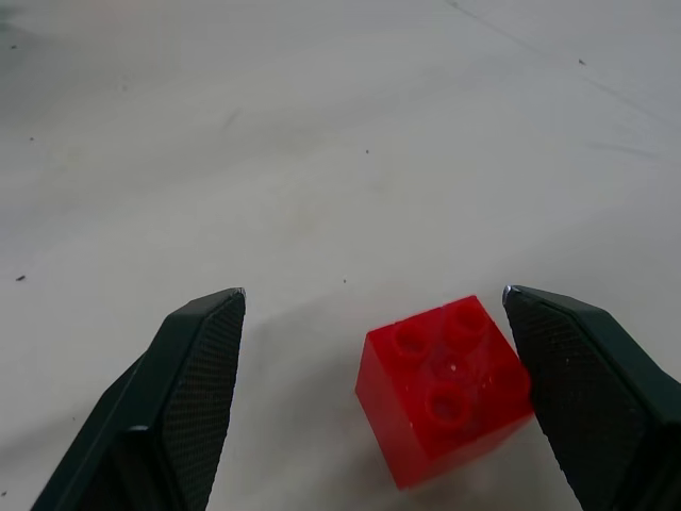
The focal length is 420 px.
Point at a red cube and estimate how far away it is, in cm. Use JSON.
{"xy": [445, 388], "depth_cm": 9.0}
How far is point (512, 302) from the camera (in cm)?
9.8
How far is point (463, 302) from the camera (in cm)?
10.1
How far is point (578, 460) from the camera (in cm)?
7.3
